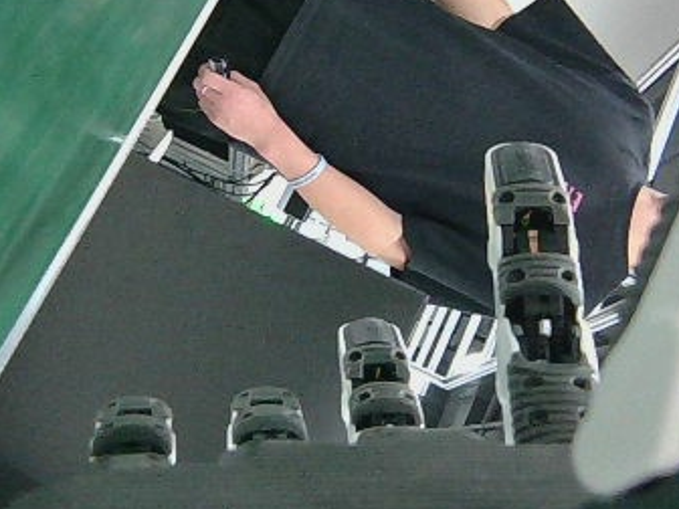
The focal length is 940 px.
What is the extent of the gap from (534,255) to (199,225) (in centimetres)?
38.0

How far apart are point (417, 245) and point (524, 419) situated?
1.281m

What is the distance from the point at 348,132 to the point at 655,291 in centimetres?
136.3

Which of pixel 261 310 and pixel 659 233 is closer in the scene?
pixel 659 233

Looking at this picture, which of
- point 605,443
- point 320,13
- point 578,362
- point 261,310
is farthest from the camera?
point 320,13

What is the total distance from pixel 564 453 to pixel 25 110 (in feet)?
0.365

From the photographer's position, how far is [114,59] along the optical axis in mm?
208

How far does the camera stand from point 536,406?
0.182 m

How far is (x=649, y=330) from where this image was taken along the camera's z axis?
7.5 cm

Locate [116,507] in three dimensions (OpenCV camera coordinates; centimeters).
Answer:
(-2.0, 2.2, 8.3)

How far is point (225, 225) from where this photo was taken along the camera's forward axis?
1.841ft

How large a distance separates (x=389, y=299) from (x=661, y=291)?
0.476 meters

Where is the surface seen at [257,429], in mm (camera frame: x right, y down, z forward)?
(-20, 43, 232)

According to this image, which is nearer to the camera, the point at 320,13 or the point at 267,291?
the point at 267,291

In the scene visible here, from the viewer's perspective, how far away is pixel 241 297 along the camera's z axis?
1.828 feet

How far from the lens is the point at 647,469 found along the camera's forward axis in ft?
0.234

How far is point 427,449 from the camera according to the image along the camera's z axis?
0.094m

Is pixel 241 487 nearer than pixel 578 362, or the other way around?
pixel 241 487

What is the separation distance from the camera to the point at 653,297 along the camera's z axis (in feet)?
0.250

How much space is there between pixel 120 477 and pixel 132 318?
48.6cm

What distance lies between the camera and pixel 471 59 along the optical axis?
4.758 feet

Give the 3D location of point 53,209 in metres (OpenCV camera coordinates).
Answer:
(-0.071, -0.011, 0.230)

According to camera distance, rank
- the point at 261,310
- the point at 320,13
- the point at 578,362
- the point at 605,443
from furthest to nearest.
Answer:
the point at 320,13
the point at 261,310
the point at 578,362
the point at 605,443
